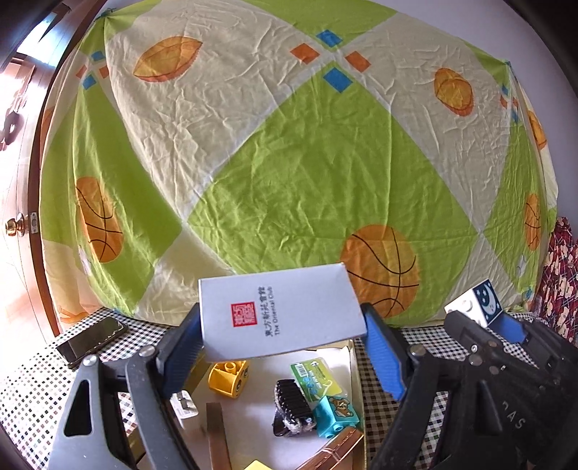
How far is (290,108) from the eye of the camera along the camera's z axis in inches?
10.73

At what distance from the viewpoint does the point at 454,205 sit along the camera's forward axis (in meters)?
0.300

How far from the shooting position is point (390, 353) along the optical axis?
0.228 feet

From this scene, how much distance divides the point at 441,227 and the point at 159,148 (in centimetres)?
48.0

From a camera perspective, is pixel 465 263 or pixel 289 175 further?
pixel 465 263

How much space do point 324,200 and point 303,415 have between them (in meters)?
0.263

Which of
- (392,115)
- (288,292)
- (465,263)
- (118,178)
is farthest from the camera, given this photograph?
(465,263)

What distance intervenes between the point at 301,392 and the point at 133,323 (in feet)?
1.142

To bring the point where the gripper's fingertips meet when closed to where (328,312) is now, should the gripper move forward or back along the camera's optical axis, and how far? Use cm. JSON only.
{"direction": "back", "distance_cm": 3.4}

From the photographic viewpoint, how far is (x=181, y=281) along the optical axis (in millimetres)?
341

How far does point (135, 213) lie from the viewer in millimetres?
311

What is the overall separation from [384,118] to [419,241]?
0.676 feet

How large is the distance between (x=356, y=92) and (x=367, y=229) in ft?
0.710

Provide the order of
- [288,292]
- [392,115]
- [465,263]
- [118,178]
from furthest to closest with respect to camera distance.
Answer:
[465,263]
[118,178]
[392,115]
[288,292]

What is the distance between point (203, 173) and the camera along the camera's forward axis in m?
0.289

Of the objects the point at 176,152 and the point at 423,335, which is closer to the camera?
the point at 176,152

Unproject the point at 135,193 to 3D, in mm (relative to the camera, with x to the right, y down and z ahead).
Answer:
(-252, -91, 310)

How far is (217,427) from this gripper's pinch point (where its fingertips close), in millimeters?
154

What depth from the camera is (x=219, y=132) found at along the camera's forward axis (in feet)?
0.912

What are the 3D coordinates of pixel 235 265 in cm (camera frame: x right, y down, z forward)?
(-7.3, 2.9, 33.7)

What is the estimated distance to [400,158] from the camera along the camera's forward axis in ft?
0.941

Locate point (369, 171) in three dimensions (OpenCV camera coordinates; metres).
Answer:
(0.127, -0.110, 0.291)

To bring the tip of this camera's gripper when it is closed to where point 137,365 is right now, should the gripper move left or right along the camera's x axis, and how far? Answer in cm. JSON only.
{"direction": "left", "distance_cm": 5.1}

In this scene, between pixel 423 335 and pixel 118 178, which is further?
pixel 423 335

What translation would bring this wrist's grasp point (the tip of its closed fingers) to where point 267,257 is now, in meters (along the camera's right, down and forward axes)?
(-0.022, -0.019, 0.191)

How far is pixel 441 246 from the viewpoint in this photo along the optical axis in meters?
0.313

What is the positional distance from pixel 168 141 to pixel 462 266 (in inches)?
22.16
